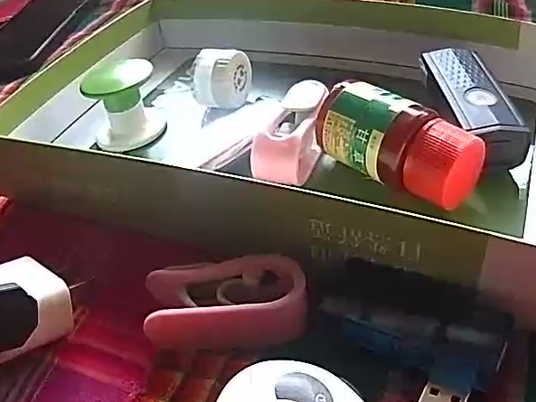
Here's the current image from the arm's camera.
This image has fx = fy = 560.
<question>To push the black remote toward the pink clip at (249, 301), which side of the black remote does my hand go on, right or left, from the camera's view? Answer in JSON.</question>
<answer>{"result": "right"}</answer>
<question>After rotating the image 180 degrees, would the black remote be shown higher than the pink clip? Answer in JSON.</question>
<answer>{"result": "no"}</answer>
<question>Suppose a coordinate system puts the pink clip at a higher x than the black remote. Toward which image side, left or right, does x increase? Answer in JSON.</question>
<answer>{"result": "left"}</answer>
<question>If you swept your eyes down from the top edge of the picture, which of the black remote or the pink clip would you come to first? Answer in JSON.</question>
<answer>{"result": "the black remote"}</answer>
